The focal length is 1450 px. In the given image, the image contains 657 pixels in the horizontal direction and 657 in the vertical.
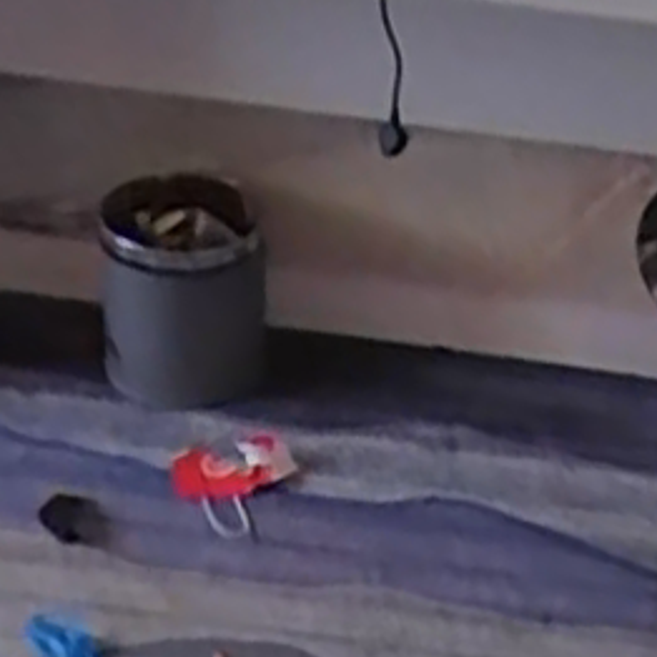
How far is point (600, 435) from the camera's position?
83.37 inches

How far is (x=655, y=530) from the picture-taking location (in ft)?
6.294

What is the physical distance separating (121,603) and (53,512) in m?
0.170

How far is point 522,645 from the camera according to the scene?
1.744m

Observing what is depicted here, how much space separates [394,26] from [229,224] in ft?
1.562

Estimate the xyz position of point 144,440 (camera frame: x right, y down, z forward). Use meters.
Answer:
(-0.255, 0.156, 2.057)

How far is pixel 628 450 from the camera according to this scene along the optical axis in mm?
2082

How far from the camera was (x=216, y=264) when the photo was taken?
6.717 feet

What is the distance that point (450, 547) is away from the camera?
1880 mm

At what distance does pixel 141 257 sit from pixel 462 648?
0.681 m

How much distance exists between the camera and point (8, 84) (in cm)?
205.7

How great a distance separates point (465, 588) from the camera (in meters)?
1.813

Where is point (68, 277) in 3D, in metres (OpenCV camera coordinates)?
(-0.401, -0.080, 2.314)

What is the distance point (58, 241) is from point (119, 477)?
1.448ft

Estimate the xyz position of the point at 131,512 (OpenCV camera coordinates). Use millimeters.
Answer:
(-253, 239, 1908)

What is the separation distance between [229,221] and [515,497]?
562mm

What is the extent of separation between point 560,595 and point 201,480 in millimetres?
514

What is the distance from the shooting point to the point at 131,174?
84.35 inches
